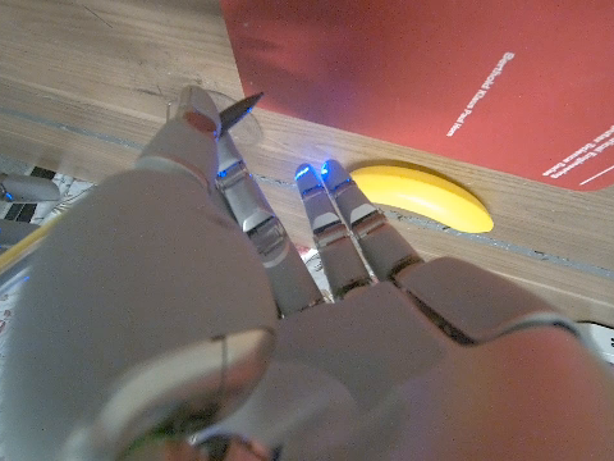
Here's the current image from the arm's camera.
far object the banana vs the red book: The banana.
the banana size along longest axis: 13.9 centimetres.
